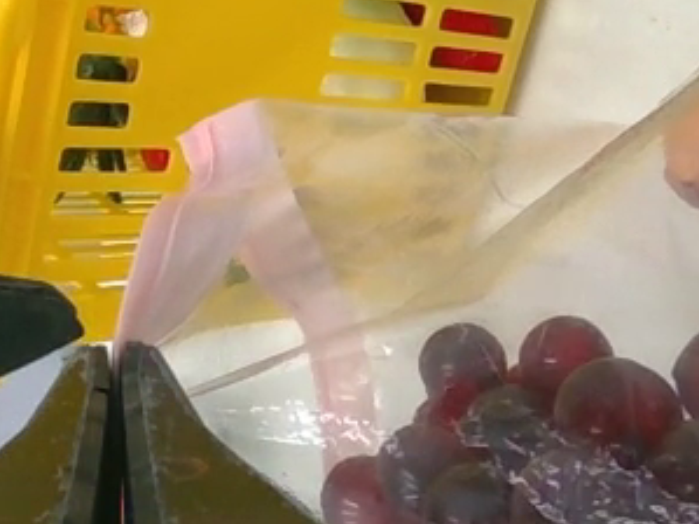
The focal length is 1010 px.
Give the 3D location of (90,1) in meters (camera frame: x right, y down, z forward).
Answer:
(-0.079, -0.080, 0.298)

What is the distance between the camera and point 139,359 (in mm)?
131

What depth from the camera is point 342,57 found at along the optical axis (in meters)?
0.384

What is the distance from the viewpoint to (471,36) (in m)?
0.418

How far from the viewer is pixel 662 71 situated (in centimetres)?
40.0

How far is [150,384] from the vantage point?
4.72 inches

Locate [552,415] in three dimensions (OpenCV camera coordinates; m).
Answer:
(0.029, 0.023, 0.163)

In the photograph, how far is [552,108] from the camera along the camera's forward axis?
17.21 inches

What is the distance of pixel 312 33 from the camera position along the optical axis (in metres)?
0.366

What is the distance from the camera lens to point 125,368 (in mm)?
129

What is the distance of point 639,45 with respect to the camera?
1.340 ft

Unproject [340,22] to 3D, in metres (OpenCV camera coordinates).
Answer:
(-0.005, -0.087, 0.373)
